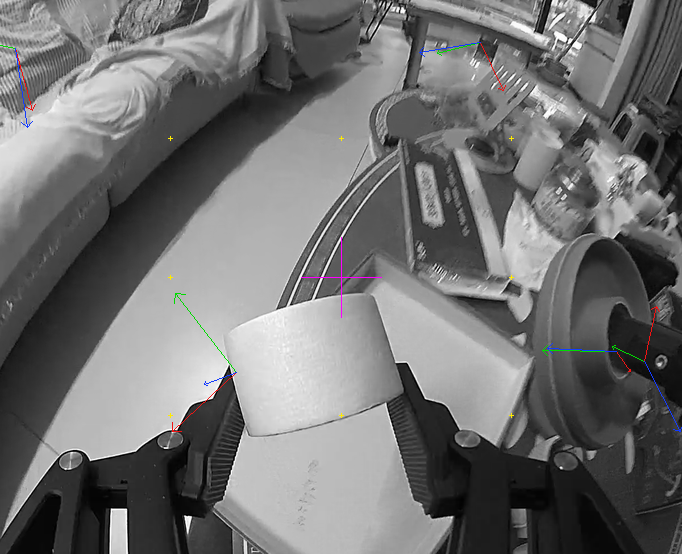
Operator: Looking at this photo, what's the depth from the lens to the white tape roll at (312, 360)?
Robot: 86 mm
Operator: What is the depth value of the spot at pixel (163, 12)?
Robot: 877 mm
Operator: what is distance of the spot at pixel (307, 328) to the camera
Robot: 89 mm
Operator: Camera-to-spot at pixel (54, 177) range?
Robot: 529 mm
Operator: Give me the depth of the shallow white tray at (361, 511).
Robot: 241 mm
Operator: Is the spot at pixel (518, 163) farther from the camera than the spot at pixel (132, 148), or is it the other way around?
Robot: the spot at pixel (132, 148)
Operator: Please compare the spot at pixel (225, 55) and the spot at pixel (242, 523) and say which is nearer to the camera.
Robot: the spot at pixel (242, 523)
